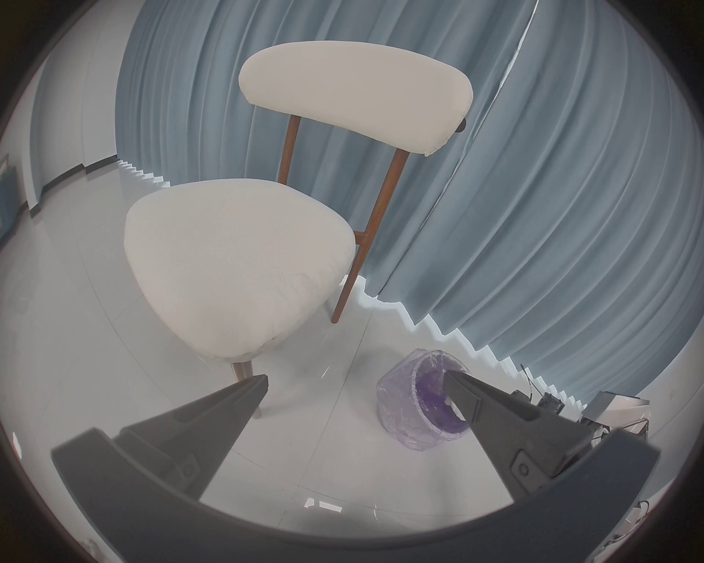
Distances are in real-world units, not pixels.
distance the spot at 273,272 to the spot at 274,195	25 cm.
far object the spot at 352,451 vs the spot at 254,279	The spot at 352,451.
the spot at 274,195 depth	38 cm.
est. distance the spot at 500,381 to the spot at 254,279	119 cm.
